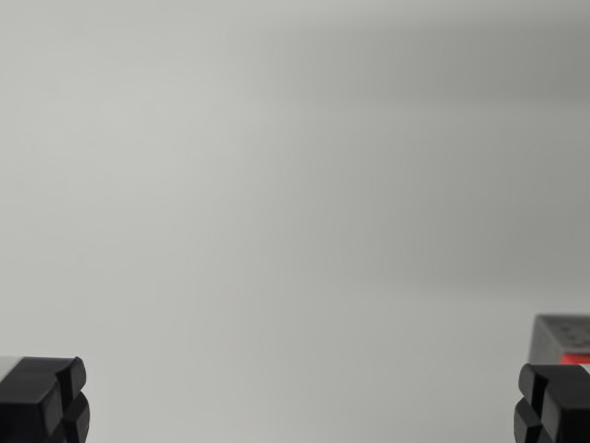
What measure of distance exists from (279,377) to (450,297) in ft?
0.502

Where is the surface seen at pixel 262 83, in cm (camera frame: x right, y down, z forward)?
(-2.2, -9.6, 38.2)

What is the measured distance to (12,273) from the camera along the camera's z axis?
1.427ft

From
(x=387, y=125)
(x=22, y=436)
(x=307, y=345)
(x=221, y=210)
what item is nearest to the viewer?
(x=22, y=436)

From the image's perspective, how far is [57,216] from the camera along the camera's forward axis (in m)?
0.419

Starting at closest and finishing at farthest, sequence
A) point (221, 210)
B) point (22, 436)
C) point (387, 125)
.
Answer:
point (22, 436)
point (387, 125)
point (221, 210)

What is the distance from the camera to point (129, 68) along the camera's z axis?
386 millimetres

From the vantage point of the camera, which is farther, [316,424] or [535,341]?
[316,424]

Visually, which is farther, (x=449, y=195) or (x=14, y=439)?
(x=449, y=195)

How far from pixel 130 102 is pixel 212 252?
12.3cm

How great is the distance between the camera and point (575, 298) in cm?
41.0

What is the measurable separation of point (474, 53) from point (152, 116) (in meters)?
0.227

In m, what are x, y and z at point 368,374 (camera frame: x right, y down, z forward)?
(0.059, 0.125, 0.440)

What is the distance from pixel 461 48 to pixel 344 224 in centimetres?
14.5

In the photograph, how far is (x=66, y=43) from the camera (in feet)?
1.261

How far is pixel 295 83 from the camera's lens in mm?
381

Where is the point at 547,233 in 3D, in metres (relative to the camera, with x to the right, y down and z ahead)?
(0.186, 0.009, 0.398)

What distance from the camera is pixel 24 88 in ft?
1.296

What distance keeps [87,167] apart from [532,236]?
33.2 centimetres

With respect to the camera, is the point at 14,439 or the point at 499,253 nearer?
the point at 14,439

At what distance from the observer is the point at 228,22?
1.223 feet

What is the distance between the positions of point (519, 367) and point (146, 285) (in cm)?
30.2

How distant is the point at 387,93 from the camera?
37.8 cm
